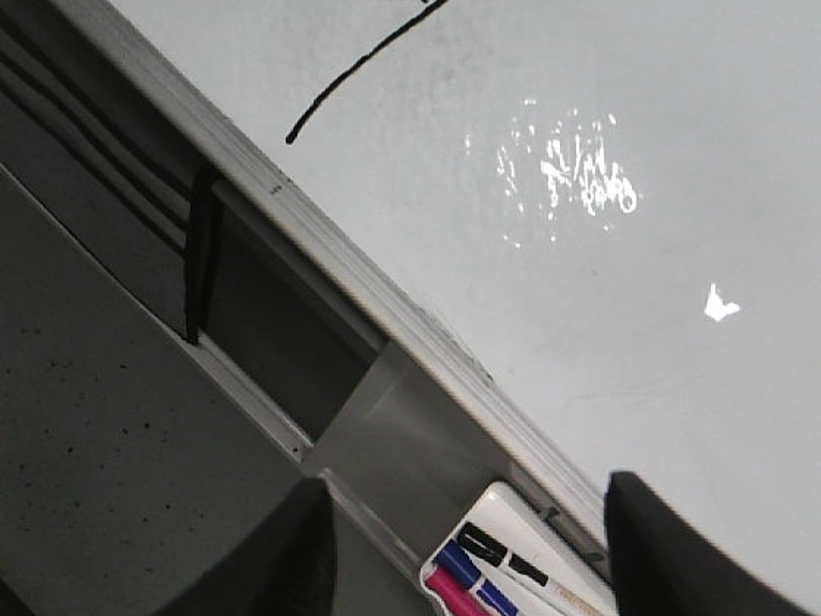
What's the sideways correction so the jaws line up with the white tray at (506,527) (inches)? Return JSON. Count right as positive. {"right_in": 0.9}
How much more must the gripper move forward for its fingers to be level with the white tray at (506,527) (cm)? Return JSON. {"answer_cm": 29.2}
